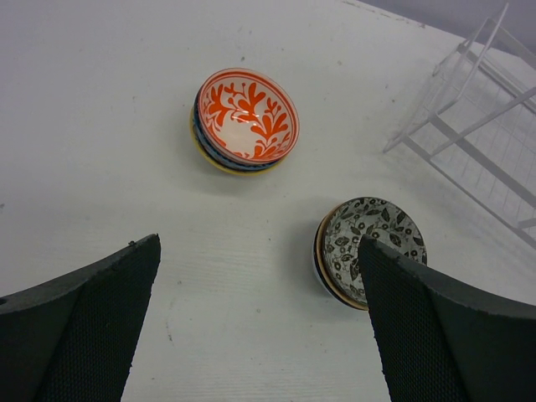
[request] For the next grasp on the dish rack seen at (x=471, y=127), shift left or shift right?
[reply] right
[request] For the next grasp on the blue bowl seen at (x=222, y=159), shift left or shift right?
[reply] left
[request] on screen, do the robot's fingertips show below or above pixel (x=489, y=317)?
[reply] Above
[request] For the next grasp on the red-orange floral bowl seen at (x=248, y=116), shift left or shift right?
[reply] left
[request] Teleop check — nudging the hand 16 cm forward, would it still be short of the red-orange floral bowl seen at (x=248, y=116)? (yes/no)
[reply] Yes
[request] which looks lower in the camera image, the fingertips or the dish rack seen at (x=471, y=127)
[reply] The fingertips
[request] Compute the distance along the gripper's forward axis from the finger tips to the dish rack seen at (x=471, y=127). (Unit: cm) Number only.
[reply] 24.1
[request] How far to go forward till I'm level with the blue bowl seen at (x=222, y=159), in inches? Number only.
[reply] 7.2
